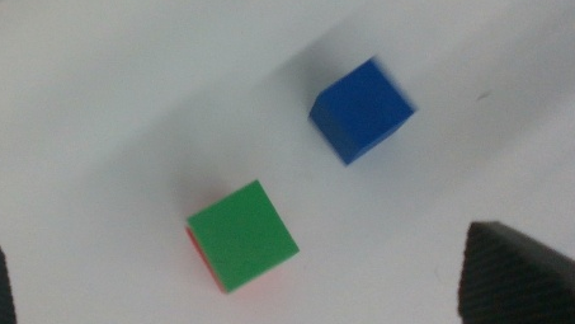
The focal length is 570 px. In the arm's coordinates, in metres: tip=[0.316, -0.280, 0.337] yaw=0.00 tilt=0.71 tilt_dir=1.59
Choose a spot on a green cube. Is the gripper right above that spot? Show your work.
Green cube: pixel (243, 236)
Spot straight below the gripper: (233, 315)
Error right in the image ≈ 0.008 m
Error up in the image ≈ 0.042 m
Image right, in the arm's axes = (cos(yaw), sin(yaw)) = (cos(0.00), sin(0.00)) = (1.000, 0.000)
Image up, in the arm's axes = (-sin(yaw), cos(yaw)) = (0.000, 1.000)
Move = error right × image right + error up × image up = 0.008 × (1.000, 0.000) + 0.042 × (0.000, 1.000) = (0.008, 0.042) m
Target = tip + move = (0.316, -0.280) + (0.008, 0.042) = (0.324, -0.238) m
Length of the move = √(0.008² + 0.042²) = 0.043 m
Lined up (within 0.02 m)? 0.043 ≥ 0.02, so no
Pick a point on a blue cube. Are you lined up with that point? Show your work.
Blue cube: pixel (362, 112)
Spot straight below the gripper: (233, 315)
Error right in the image ≈ 0.100 m
Error up in the image ≈ 0.135 m
Image right, in the arm's axes = (cos(yaw), sin(yaw)) = (cos(0.00), sin(0.00)) = (1.000, 0.000)
Image up, in the arm's axes = (-sin(yaw), cos(yaw)) = (0.000, 1.000)
Move = error right × image right + error up × image up = 0.100 × (1.000, 0.000) + 0.135 × (0.000, 1.000) = (0.100, 0.135) m
Target = tip + move = (0.316, -0.280) + (0.100, 0.135) = (0.416, -0.145) m
Length of the move = √(0.100² + 0.135²) = 0.168 m
Lined up (within 0.02 m)? 0.168 ≥ 0.02, so no
